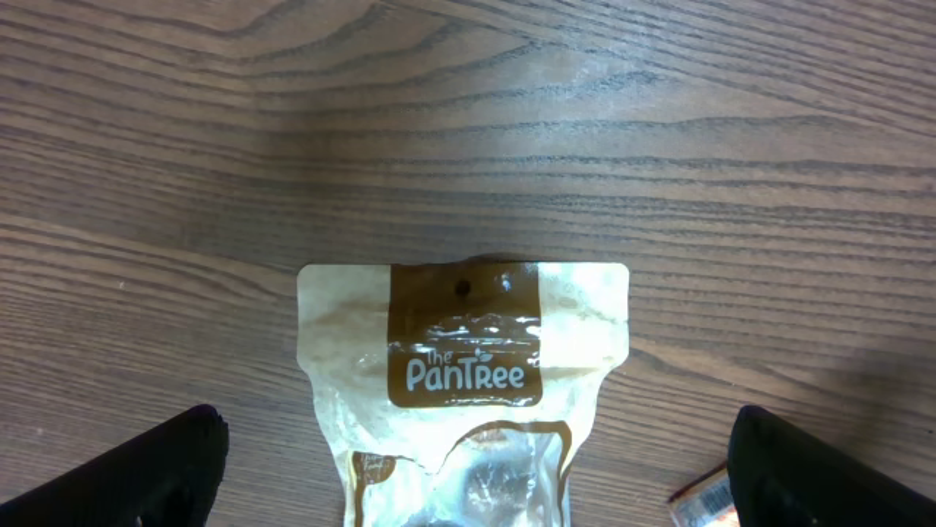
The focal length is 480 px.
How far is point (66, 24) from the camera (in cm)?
19.4
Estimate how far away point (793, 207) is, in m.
0.218
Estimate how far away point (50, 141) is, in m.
0.208
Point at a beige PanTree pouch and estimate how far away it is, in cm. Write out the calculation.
Position in the image: (459, 353)
Edges: (313, 393), (597, 393)
Size in pixels = 597 - 313 = 284 px
True size: about 13.7 cm
Depth = focal length * true size / size in pixels = 480 * 13.7 / 284 = 23.2 cm
